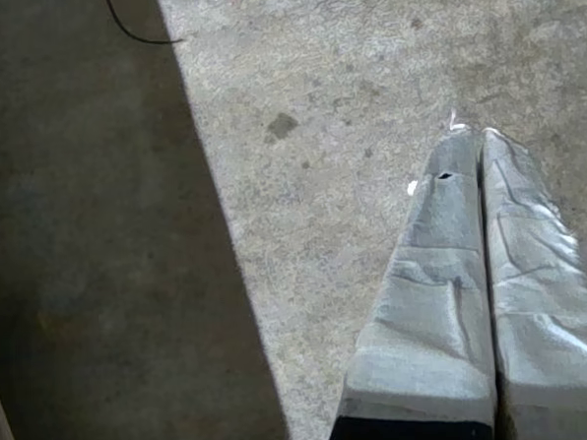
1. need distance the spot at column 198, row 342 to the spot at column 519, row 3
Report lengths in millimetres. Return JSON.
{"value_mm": 396}
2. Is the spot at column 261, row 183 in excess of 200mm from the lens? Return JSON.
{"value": true}
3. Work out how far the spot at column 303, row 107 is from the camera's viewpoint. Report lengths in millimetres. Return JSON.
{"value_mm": 528}
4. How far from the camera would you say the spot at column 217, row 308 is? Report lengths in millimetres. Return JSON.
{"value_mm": 579}
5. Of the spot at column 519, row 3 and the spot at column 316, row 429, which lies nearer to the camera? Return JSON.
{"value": "spot at column 519, row 3"}
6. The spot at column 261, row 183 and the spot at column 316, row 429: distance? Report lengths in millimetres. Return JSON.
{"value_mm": 225}
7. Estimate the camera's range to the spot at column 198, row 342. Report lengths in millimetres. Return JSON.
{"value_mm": 590}
